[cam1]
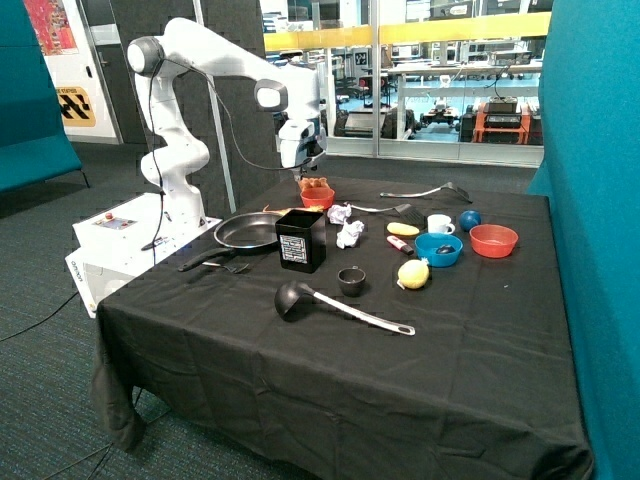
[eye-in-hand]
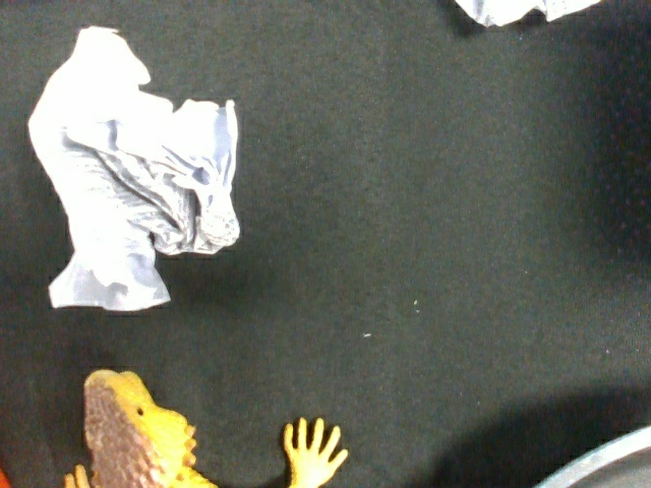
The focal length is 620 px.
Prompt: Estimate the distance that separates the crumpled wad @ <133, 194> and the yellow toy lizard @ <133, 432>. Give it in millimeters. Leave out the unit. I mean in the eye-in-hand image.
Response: 72

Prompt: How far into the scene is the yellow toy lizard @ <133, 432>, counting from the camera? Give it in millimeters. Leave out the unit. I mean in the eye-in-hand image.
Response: 183

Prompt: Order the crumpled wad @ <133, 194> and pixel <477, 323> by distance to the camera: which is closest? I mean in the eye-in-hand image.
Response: crumpled wad @ <133, 194>

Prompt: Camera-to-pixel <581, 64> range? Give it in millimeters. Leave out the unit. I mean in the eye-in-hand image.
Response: 227

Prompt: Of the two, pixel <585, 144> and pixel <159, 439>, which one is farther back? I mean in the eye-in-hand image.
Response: pixel <585, 144>

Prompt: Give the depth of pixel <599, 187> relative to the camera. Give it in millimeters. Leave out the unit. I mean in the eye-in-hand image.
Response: 227

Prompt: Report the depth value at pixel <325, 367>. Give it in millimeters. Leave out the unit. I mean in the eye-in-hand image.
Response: 230

